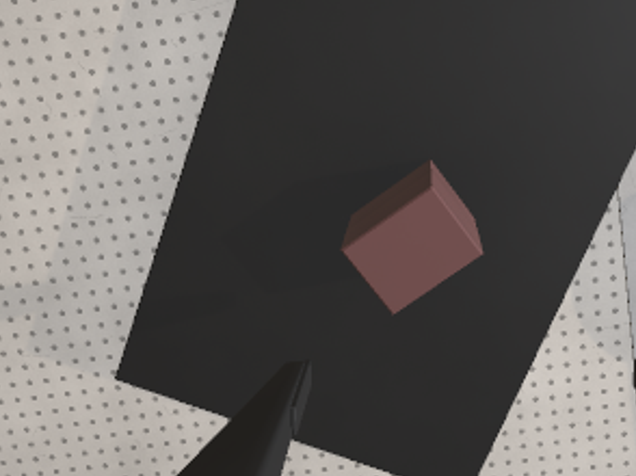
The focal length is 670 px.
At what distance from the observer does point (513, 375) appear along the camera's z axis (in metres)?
0.260

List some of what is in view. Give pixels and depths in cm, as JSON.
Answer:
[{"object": "box", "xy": [390, 65], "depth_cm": 22.8}, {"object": "block", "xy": [412, 236], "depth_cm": 20.8}]

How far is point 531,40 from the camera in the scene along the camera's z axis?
0.218 metres

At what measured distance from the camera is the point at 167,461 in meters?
0.354

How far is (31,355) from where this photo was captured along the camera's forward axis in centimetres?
34.4
